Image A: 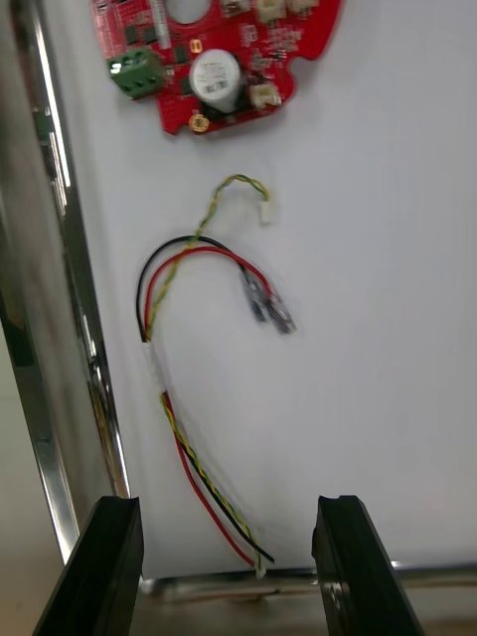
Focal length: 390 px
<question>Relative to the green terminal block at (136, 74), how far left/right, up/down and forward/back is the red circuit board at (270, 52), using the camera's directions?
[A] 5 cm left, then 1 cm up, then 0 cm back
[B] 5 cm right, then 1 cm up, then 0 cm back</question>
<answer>B</answer>
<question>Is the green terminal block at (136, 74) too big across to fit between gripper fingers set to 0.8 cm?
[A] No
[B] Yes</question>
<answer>B</answer>
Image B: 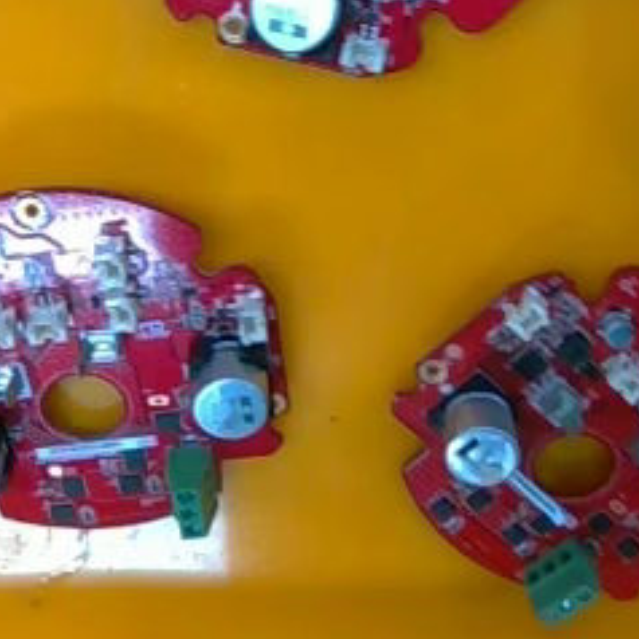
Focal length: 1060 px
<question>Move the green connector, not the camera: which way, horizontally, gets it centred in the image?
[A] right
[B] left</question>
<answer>B</answer>
